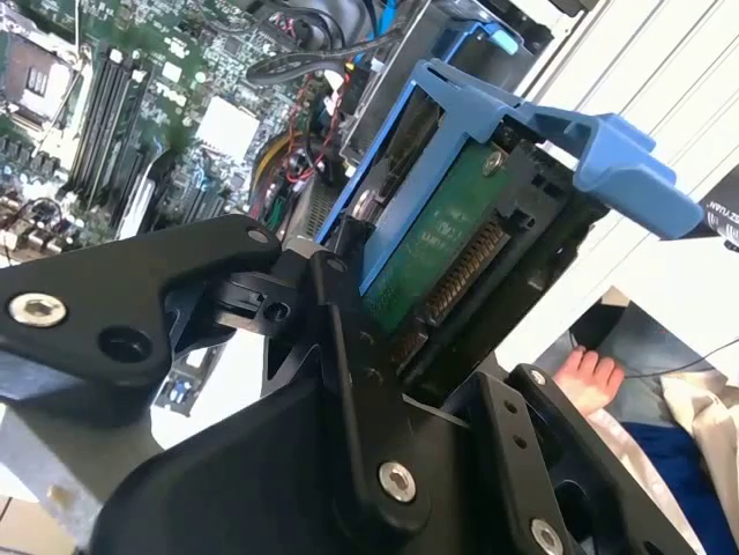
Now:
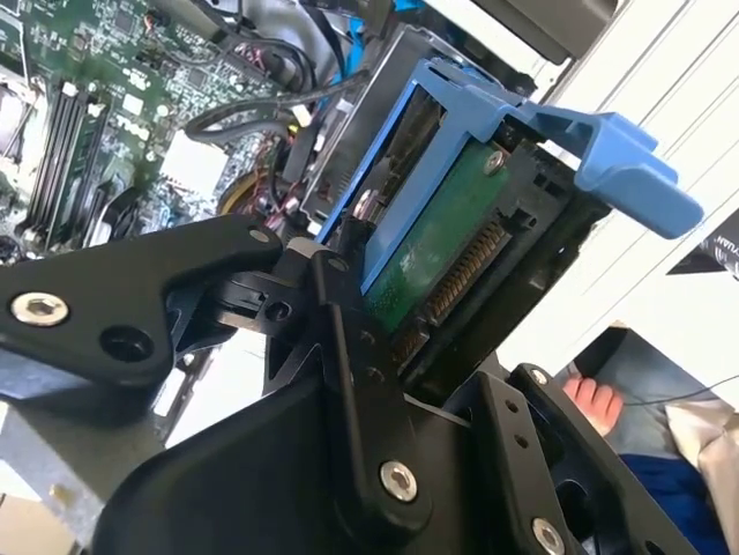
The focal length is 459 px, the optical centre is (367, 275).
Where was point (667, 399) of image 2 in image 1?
[664, 371]
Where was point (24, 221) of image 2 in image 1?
[66, 184]
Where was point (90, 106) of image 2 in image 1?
[134, 72]
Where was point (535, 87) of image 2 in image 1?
[551, 37]
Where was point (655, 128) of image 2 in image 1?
[652, 95]
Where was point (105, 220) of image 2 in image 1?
[149, 176]
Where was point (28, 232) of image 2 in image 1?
[70, 195]
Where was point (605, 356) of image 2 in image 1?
[605, 331]
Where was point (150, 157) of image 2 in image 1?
[186, 123]
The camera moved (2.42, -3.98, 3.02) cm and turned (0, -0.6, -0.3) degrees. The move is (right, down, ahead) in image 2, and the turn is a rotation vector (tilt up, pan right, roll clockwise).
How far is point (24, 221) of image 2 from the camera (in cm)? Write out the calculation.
Same point in image 1: (66, 184)
Lens distortion: small
Corrected for the turn = (66, 184) rotated by (0, 0.6, 0.3) degrees = (73, 183)
Shift in x = 73 - 24 = 49 px
Pixels from centre = 73 - 367 = -294 px
Depth = (focal length * move right - pixels from centre * move ahead) / shift = (459 * 2.42 - (-294) * 3.02) / 49 = (1110.78 - (-887.88)) / 49 = 1998.66 / 49 = 40.8 cm
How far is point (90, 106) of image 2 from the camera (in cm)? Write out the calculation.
Same point in image 1: (134, 72)
Lens distortion: small
Corrected for the turn = (134, 72) rotated by (0, 0.6, 0.3) degrees = (141, 72)
Shift in x = 141 - 90 = 51 px
Pixels from centre = 141 - 367 = -226 px
Depth = (focal length * move right - pixels from centre * move ahead) / shift = (459 * 2.42 - (-226) * 3.02) / 51 = (1110.78 - (-682.52)) / 51 = 1793.3 / 51 = 35.2 cm
